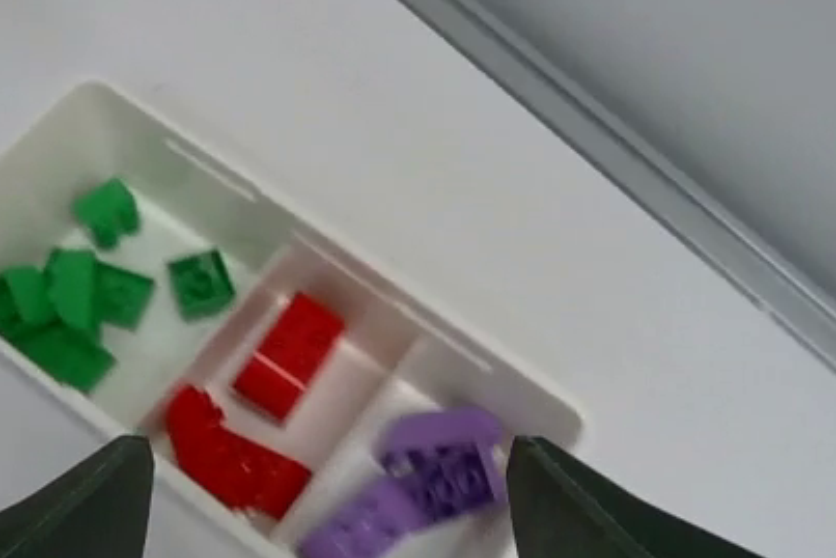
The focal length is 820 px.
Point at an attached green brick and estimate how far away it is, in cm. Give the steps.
Location: (17, 301)
Edges: (6, 272), (29, 332)
Size in pixels = sqrt((29 - 6)^2 + (332 - 272)^2) = 64 px
True size: about 3.3 cm
Distance = focal length * true size / size in pixels = 820 * 3.3 / 64 = 42.3 cm
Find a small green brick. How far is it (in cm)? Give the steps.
Location: (200, 281)
Edges: (176, 293), (227, 276)
Size in pixels = sqrt((227 - 176)^2 + (293 - 276)^2) = 54 px
True size: about 3.1 cm
Distance = focal length * true size / size in pixels = 820 * 3.1 / 54 = 47.1 cm
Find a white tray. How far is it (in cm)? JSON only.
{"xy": [403, 357], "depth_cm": 44.6}
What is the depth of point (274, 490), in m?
0.420
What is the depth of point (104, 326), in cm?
46.5
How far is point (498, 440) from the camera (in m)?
0.421
